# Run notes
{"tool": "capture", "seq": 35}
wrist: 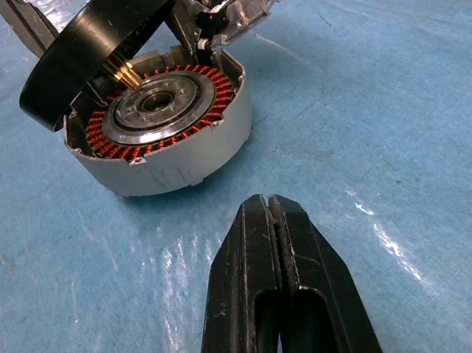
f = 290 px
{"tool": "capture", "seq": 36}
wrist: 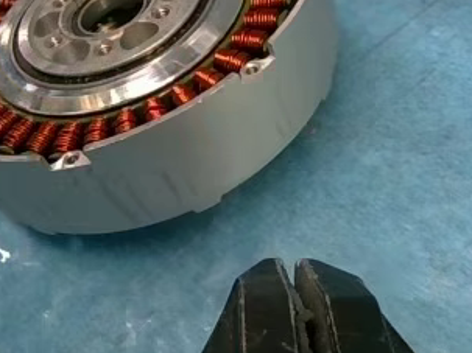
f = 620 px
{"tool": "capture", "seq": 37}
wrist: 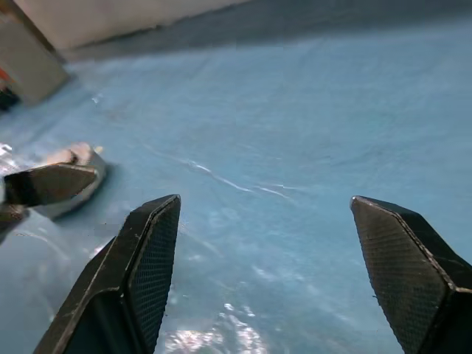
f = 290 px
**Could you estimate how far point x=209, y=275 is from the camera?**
20.3 centimetres

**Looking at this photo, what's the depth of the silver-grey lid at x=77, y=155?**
33.0 centimetres

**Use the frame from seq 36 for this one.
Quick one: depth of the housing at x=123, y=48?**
12.4 centimetres

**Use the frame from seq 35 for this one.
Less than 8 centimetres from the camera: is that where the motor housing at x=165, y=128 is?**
No

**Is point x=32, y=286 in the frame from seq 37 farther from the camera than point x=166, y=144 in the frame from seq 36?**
Yes

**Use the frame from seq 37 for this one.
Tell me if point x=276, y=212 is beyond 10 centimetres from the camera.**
Yes

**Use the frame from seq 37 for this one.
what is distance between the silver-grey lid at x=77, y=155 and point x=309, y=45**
31.8 centimetres

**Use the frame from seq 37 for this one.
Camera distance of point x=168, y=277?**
8.8 centimetres

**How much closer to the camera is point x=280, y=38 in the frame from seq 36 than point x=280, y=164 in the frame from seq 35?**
3.2 centimetres

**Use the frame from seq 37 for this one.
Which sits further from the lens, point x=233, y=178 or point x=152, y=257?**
Point x=233, y=178

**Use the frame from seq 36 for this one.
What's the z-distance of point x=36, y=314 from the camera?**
12.0 centimetres

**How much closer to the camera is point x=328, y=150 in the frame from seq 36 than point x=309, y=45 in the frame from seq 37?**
24.6 centimetres

